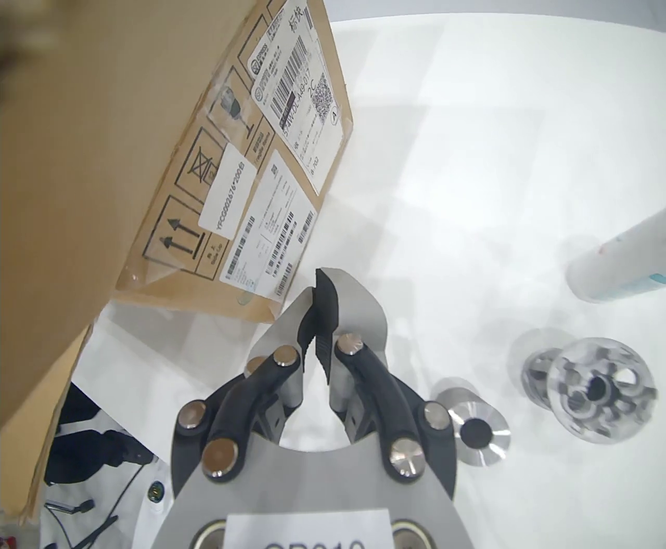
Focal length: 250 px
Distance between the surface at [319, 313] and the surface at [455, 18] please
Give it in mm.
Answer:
393 mm
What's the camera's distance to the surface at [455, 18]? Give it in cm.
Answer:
26.2 cm
